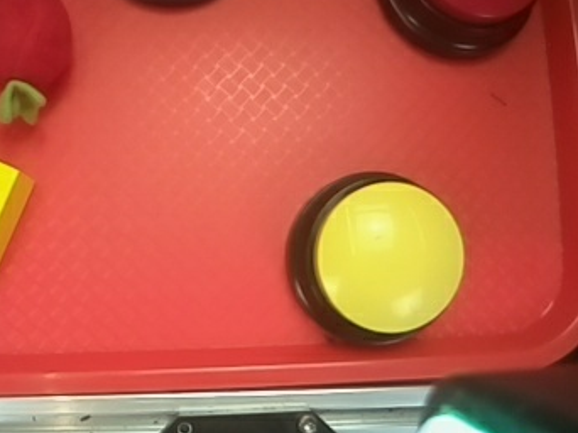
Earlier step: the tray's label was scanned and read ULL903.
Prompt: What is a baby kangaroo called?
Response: A joey

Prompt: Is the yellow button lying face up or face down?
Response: Face up

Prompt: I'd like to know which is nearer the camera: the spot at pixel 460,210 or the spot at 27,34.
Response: spot at 27,34

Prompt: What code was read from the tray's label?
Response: The code read from the tray's label was ULL903.

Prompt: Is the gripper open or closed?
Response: Can't tell from this view

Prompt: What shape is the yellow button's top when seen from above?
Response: Round

